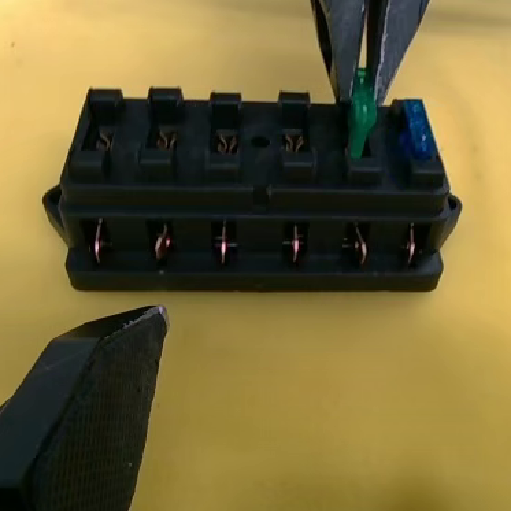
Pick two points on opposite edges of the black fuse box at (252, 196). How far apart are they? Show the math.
True span ~ 4.9 cm
Edge pixels: (252, 289), (253, 101)
Apparent span = sqrt((253 - 252)**2 + (289 - 101)**2) = 188 px
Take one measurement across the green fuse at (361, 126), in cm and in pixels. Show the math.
True span ~ 1.8 cm
Edge pixels: (357, 156), (368, 79)
Apparent span = sqrt((368 - 357)**2 + (156 - 79)**2) = 78 px
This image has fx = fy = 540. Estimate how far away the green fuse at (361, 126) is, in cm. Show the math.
Distance = focal length * true span / apparent span = 540 * 1.8 / 78 = 12.5 cm
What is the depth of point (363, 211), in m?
0.127
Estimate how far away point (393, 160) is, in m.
0.131
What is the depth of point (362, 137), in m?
0.127
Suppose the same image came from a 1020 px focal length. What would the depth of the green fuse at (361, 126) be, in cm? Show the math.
Distance = focal length * true span / apparent span = 1020 * 1.8 / 78 = 23.5 cm
